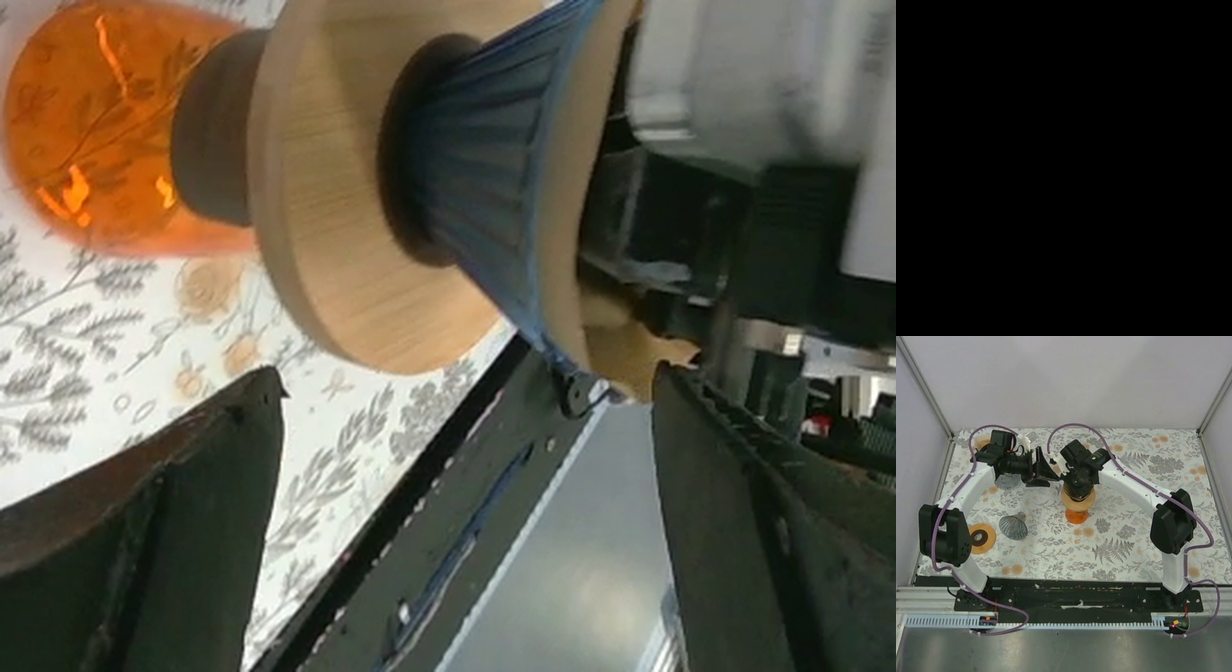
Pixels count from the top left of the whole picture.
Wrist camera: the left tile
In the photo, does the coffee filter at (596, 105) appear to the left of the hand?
no

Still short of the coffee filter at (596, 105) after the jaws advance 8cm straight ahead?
no

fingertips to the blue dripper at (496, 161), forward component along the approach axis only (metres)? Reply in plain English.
The axial distance from the jaws to the blue dripper at (496, 161) is 0.052m.

